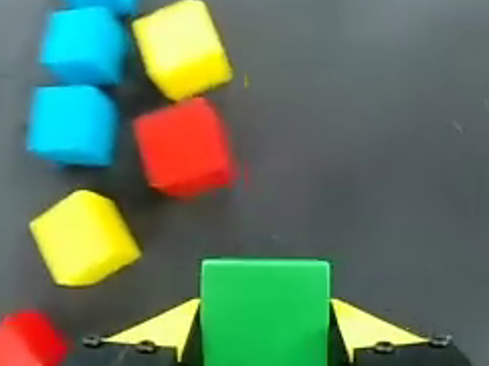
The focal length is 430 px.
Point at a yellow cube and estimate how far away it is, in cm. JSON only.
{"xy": [178, 43], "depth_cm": 18.1}
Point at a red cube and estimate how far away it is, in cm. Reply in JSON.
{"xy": [184, 146], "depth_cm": 17.0}
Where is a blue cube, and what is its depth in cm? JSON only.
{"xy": [71, 116], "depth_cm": 17.6}
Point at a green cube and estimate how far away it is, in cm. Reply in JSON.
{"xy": [265, 308], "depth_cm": 9.5}
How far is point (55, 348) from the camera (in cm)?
16.6
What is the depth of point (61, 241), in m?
0.162
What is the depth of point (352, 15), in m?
0.214
